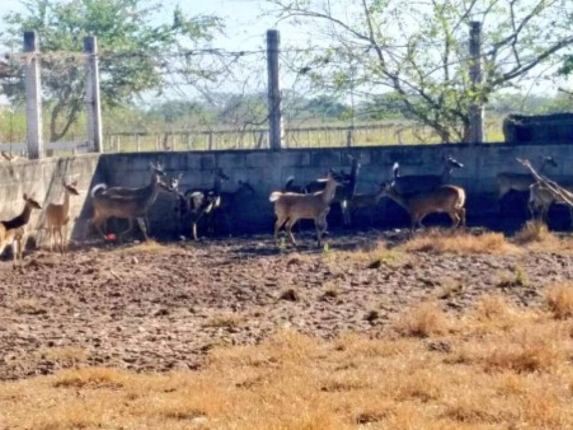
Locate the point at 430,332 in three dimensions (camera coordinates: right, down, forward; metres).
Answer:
(1.31, 1.07, 11.31)

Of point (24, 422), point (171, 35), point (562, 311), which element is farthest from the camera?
point (171, 35)

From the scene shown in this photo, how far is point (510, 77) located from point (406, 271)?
833 centimetres

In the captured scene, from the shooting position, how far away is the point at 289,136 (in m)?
22.6

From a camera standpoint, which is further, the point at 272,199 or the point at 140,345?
the point at 272,199

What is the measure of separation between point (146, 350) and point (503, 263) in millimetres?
6724

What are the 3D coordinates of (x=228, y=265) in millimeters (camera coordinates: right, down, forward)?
(-794, 686, 17006)

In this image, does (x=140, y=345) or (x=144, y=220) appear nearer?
(x=140, y=345)

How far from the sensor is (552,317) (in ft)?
39.2

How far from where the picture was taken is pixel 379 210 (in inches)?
872

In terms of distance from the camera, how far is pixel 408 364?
1003 cm

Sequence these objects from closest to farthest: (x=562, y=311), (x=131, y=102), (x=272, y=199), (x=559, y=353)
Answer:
1. (x=559, y=353)
2. (x=562, y=311)
3. (x=272, y=199)
4. (x=131, y=102)

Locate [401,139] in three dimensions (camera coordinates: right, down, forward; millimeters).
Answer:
(2231, -1471, 24129)

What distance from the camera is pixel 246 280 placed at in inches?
604

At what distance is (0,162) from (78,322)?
6520 mm

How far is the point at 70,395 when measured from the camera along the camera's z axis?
30.7ft

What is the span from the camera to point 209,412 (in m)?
8.54

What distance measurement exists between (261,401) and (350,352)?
6.14 ft

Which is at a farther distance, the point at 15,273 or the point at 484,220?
the point at 484,220

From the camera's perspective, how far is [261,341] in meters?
11.4

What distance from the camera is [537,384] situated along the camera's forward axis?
29.8ft

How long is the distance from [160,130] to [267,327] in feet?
40.9

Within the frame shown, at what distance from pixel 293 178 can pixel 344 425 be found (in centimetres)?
1415
